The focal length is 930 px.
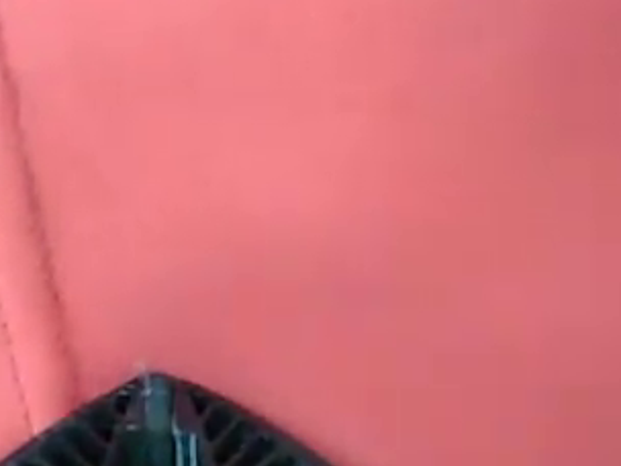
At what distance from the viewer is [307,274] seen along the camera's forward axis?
120mm

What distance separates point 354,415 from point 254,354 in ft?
0.05

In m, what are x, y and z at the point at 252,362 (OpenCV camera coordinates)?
(-0.008, 0.017, 0.121)

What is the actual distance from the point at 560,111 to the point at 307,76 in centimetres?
3.2

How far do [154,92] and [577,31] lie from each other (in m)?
0.05

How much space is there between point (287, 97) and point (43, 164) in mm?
32

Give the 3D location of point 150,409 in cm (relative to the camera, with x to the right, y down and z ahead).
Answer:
(-2.0, 2.2, 11.4)

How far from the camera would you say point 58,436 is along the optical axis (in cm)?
10.6

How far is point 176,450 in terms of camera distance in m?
0.11

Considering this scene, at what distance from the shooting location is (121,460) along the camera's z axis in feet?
0.35

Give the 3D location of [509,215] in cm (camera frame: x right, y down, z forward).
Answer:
(2.5, -0.2, 12.2)

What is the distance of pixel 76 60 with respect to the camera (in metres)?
0.11

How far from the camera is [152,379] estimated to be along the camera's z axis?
11.8 centimetres

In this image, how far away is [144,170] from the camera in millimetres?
116

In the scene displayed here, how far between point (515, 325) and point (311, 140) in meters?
0.04

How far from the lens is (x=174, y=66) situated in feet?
0.38

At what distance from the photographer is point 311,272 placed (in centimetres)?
12.0

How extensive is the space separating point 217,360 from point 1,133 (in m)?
0.04
